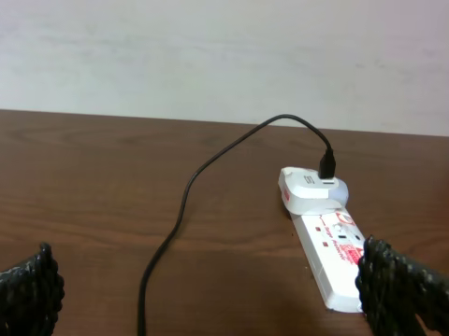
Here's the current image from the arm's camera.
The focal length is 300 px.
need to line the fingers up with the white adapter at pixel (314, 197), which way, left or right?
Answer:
right
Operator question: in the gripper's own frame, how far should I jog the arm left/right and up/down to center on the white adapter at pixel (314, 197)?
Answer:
right: 0.120 m, then down: 0.096 m
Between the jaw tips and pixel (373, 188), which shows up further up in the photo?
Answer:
pixel (373, 188)
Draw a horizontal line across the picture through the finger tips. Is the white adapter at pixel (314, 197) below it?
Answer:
no
